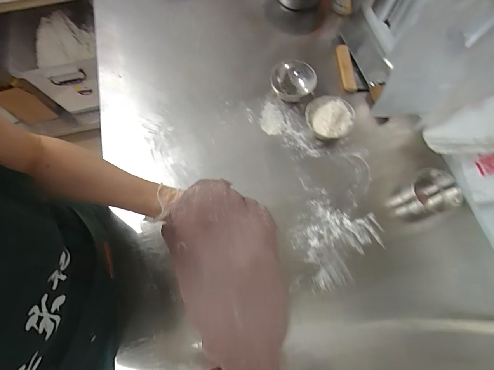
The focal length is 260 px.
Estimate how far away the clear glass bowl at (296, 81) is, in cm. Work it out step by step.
Endpoints: (270, 81), (317, 81)
True span ≈ 12.1 cm
Apparent span = 317 - 270 = 47 px
Depth = focal length * true span / apparent span = 260 * 12.1 / 47 = 66.9 cm
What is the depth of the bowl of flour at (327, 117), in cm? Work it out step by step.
Endpoints: (305, 117), (355, 117)
True span ≈ 12.3 cm
Apparent span = 355 - 305 = 50 px
Depth = focal length * true span / apparent span = 260 * 12.3 / 50 = 64.0 cm
